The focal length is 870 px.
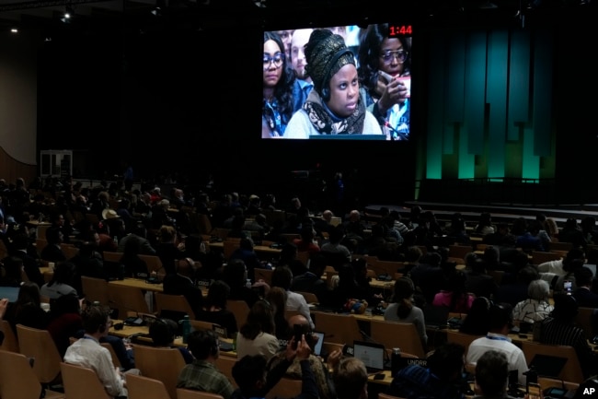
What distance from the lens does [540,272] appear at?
10.9 meters

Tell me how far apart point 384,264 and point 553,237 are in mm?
4693

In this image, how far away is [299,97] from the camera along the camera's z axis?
24781 mm

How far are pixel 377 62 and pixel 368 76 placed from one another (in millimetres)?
443

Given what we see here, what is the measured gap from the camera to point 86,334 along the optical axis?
6.39 m

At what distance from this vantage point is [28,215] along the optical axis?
53.3ft

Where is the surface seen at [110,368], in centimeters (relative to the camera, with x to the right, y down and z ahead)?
(-134, 120, 621)

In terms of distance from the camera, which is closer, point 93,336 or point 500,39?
point 93,336

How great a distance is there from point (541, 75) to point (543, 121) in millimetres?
1206

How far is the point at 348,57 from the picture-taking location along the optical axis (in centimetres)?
2386

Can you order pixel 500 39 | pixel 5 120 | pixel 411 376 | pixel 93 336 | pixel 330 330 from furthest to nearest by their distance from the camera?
1. pixel 5 120
2. pixel 500 39
3. pixel 330 330
4. pixel 93 336
5. pixel 411 376

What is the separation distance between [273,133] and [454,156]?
533 centimetres

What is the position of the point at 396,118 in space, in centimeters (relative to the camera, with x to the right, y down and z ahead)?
(256, -213, 2302)

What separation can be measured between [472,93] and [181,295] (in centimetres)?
1628

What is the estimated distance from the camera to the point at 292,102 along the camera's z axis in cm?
2509

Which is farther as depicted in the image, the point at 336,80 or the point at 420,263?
the point at 336,80

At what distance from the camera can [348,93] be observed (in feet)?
77.8

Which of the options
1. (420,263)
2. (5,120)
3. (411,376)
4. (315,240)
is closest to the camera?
(411,376)

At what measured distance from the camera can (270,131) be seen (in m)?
25.7

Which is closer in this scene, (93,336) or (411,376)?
(411,376)

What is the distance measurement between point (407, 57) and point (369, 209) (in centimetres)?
415

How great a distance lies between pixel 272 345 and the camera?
21.5ft

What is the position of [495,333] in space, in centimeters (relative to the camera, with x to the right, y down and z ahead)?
(145, 99, 646)
